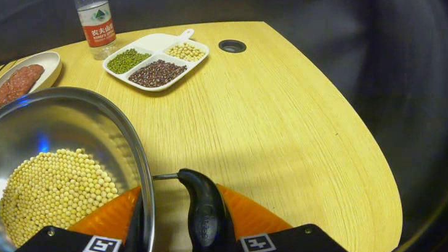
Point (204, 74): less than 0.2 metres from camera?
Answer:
No
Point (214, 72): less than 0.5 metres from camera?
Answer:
Yes
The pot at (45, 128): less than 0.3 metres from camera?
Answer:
Yes
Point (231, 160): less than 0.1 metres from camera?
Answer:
No
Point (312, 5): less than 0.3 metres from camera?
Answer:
No
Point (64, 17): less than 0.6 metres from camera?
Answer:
Yes
